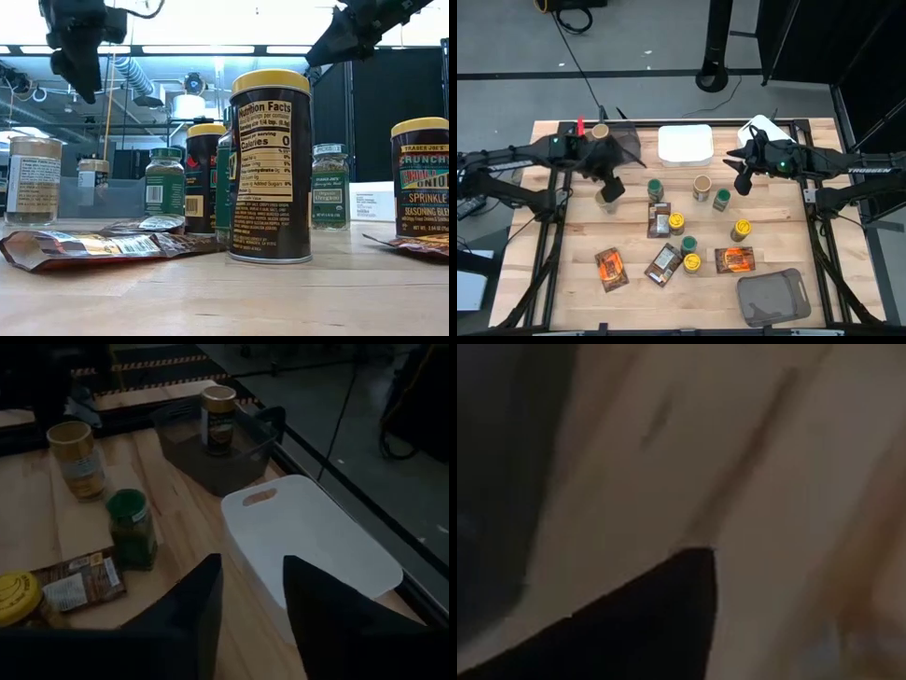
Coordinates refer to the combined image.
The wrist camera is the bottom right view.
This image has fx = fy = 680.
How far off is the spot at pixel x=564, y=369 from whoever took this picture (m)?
0.302 m

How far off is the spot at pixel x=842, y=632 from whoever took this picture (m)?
0.283 m

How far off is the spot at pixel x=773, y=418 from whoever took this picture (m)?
0.288 m

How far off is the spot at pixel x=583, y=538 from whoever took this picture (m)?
0.308 m

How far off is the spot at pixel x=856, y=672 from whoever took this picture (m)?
0.195 m

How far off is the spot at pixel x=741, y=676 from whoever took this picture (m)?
0.297 m

